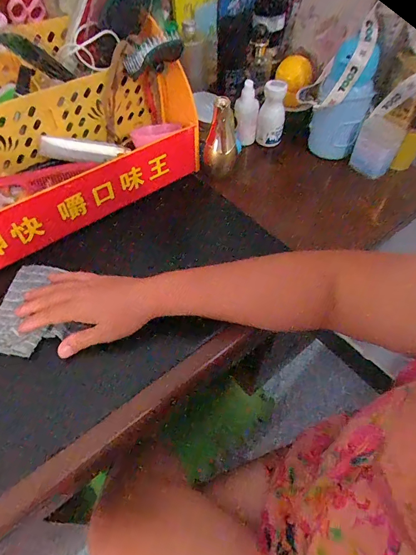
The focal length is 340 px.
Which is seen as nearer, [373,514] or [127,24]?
[373,514]

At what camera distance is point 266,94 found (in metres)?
0.61

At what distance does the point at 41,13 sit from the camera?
1.644 feet

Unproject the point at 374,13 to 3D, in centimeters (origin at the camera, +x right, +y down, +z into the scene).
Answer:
(23.7, -37.6, 49.0)

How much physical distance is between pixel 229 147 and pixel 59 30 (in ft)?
1.01

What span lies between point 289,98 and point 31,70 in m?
0.42

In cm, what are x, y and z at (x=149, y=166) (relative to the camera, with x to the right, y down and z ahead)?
(-9.4, -17.9, 55.5)

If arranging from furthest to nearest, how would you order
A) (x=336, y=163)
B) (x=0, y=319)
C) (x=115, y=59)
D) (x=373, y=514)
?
1. (x=336, y=163)
2. (x=115, y=59)
3. (x=0, y=319)
4. (x=373, y=514)

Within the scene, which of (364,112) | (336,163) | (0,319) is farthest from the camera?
(336,163)

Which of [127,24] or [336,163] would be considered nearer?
[127,24]

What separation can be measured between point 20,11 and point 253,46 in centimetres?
35.7

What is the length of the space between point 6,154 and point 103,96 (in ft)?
0.55

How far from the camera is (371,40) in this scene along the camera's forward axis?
50.0 centimetres

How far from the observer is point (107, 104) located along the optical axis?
53.8 cm

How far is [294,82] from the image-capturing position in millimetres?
588

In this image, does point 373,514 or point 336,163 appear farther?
point 336,163

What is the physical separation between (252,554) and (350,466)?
0.20 metres

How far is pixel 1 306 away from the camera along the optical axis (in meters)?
0.46

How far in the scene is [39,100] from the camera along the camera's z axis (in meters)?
0.48

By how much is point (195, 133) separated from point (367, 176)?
0.33m

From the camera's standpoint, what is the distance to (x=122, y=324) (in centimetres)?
42.2

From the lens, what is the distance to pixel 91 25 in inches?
19.12

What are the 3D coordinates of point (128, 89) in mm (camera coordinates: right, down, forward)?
(-127, -301, 551)
